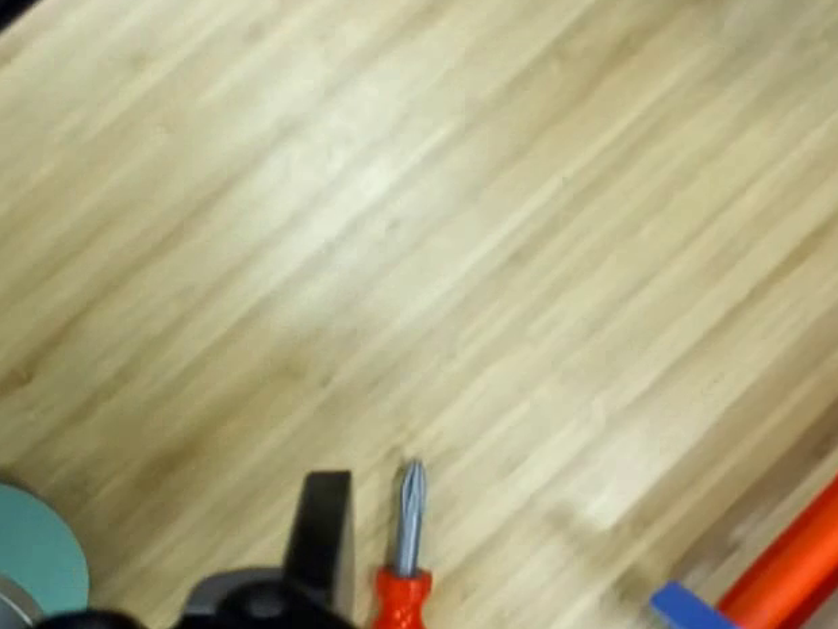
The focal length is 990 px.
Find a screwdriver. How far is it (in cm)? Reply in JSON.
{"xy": [404, 580], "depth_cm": 43.2}
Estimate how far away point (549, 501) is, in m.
0.467
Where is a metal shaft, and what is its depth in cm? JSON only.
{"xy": [410, 506], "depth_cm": 43.6}
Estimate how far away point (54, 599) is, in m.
0.338
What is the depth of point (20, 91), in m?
0.380
